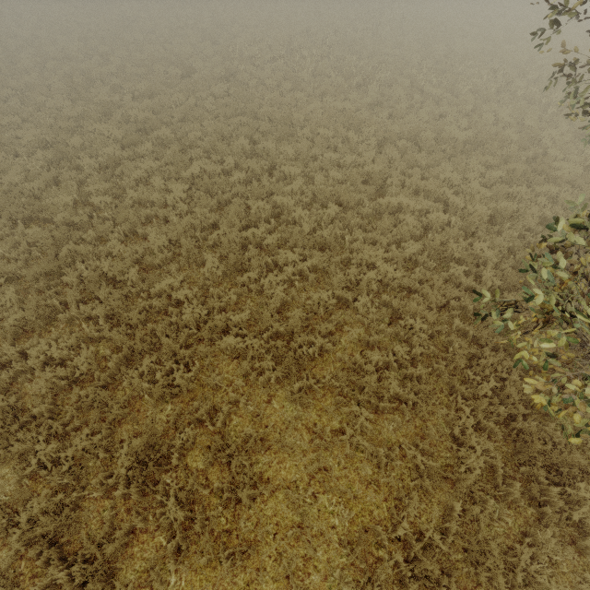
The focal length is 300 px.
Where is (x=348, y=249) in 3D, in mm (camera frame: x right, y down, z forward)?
(1504, -1273, 8227)

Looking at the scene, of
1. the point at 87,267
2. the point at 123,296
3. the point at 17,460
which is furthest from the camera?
the point at 87,267

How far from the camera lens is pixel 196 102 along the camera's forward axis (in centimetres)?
1373

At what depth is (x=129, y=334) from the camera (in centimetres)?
662

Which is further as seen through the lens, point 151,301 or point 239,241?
point 239,241

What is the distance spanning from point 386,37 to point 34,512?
28242 millimetres

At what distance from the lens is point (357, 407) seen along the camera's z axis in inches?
201

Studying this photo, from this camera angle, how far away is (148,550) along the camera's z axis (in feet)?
14.4

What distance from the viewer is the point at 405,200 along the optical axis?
874 cm

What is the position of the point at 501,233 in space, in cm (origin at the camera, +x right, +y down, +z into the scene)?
(590, -175, 841)

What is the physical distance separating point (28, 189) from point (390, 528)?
12983mm

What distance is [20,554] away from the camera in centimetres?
440

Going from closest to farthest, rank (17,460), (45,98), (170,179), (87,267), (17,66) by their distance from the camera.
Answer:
(17,460) < (87,267) < (170,179) < (45,98) < (17,66)

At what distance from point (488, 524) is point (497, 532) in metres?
0.14

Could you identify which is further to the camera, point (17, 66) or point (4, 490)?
point (17, 66)

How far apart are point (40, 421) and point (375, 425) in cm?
610

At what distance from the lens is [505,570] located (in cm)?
430

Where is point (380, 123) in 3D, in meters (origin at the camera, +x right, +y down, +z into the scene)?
(3.58, -7.17, 12.38)

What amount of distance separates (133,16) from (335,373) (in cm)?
3203

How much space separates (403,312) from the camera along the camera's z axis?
6.75 meters

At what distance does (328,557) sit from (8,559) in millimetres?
4649

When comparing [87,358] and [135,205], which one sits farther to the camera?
[135,205]

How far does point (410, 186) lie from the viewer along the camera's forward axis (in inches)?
386
